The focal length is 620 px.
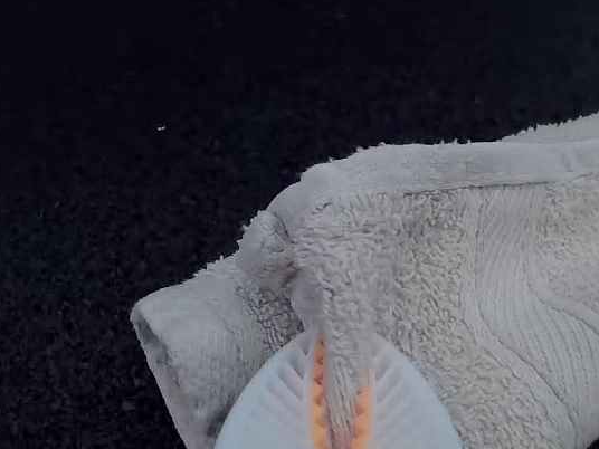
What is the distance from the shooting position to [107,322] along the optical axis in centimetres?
14.8

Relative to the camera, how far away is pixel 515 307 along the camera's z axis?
0.134 metres

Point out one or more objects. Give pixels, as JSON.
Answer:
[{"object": "towel", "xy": [427, 282]}]

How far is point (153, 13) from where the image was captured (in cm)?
21.5

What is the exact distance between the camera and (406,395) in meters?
0.107

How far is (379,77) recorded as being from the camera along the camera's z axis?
0.683ft

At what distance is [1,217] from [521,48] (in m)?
0.206

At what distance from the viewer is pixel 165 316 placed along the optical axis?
12.3 centimetres

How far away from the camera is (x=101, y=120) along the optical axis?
18.4 cm

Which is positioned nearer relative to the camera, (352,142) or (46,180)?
(46,180)

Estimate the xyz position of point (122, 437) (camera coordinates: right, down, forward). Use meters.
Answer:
(-0.043, 0.050, 0.132)

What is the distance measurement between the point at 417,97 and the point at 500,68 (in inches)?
1.73

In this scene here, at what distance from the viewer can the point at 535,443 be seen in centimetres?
11.7

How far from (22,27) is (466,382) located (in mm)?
202

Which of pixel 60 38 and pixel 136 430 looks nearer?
pixel 136 430

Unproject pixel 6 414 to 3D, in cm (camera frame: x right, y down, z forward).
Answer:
(-7.5, 4.7, 12.9)

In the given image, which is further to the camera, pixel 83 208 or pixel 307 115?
pixel 307 115

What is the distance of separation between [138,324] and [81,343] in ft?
0.065
